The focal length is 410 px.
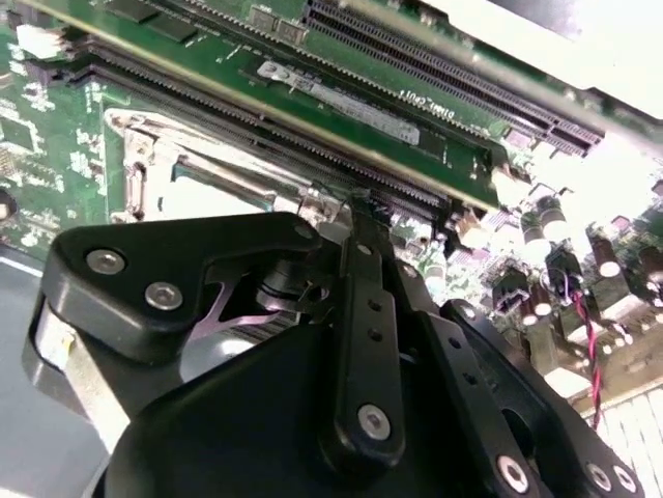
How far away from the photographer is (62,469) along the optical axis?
18.1cm

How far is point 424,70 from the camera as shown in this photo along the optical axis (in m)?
0.110

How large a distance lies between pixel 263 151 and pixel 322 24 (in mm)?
51

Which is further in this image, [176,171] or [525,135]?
[176,171]

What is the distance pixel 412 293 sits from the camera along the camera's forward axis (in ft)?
0.372

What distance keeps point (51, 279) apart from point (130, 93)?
0.097 metres

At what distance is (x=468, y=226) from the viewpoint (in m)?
0.134

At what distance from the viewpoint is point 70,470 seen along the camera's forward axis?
0.594 feet

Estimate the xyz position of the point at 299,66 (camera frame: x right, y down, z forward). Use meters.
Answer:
(-0.009, -0.053, 0.121)

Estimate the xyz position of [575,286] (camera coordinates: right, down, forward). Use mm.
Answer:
(85, 14, 142)

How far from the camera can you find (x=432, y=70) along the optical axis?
11.0 cm

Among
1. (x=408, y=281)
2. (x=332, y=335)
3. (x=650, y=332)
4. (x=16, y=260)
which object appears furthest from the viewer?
(x=16, y=260)

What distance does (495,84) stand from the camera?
0.357 feet

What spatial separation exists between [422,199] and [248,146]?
6.5 cm

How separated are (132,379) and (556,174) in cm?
13.3

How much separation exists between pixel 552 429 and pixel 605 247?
0.276 feet

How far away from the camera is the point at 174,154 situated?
0.501 ft

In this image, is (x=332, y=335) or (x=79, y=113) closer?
(x=332, y=335)

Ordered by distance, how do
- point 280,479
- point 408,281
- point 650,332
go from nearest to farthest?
point 280,479, point 408,281, point 650,332

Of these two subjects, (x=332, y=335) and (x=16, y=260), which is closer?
(x=332, y=335)

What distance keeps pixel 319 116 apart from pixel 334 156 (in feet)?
0.119

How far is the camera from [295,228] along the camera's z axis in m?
0.115

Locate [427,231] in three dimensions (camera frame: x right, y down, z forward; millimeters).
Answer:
(38, -6, 159)
